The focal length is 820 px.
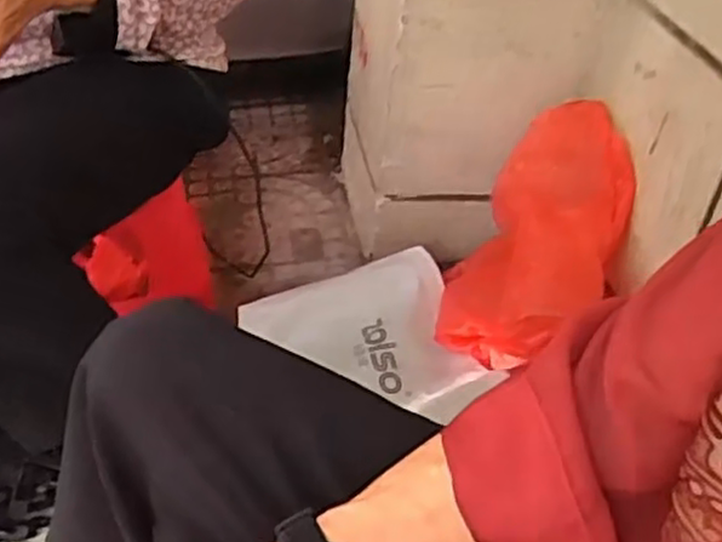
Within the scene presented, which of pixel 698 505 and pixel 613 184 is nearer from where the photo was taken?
pixel 698 505

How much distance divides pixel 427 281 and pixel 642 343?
2.068ft

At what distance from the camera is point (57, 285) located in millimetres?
693

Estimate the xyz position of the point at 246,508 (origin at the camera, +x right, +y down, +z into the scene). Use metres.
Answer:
(-0.065, 0.135, 0.455)

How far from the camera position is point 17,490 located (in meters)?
0.846

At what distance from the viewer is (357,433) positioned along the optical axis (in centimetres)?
48.8

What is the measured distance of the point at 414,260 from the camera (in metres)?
0.993

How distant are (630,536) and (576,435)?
0.051 m

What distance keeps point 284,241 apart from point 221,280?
132 mm

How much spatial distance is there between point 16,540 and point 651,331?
0.701 meters

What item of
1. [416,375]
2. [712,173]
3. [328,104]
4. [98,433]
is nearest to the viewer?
[98,433]

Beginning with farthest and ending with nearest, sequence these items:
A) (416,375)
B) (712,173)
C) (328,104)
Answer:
(328,104)
(416,375)
(712,173)

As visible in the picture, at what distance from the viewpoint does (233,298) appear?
114.0 cm

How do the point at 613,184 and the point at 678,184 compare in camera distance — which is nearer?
the point at 678,184

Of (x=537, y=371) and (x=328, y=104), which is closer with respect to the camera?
(x=537, y=371)

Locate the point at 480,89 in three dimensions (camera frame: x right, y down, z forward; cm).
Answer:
(14.2, -21.8, 101.6)

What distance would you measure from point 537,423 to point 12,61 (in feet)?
1.957

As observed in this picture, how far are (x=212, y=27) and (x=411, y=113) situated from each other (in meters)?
0.299

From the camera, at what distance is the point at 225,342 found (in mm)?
486

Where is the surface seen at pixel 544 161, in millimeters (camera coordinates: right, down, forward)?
(202, -119, 932)

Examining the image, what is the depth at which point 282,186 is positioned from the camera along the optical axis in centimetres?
134.3

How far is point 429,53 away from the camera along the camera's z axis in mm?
979

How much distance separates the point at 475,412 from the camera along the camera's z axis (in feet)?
1.339
